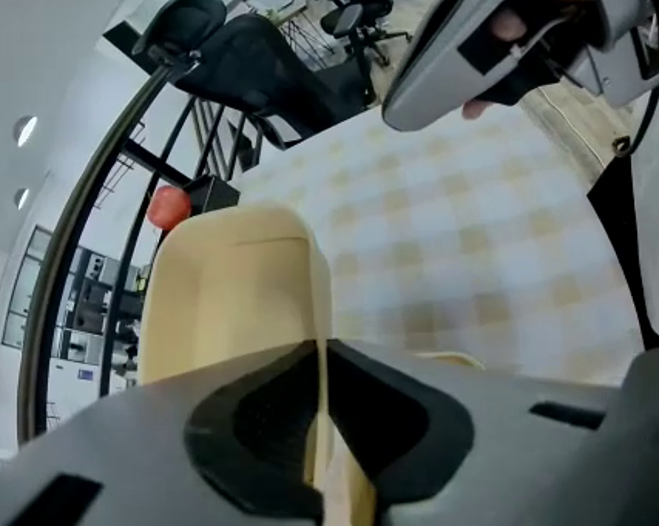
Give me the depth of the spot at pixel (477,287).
approximately 21.1 cm
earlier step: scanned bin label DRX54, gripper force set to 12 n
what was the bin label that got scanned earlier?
DRX54
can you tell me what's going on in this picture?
a gripper is holding the edge of a pale yellow container near a table with a checked cloth, with another gripper-like device at the upper right and office chairs and a black metal frame in the background.
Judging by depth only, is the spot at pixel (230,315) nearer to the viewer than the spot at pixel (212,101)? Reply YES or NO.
YES
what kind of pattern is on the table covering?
it has a checked pattern of beige and white squares.
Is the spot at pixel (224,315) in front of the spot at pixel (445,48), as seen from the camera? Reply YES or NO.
NO
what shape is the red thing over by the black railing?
roughly round
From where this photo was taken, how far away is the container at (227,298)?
approximately 15.6 cm
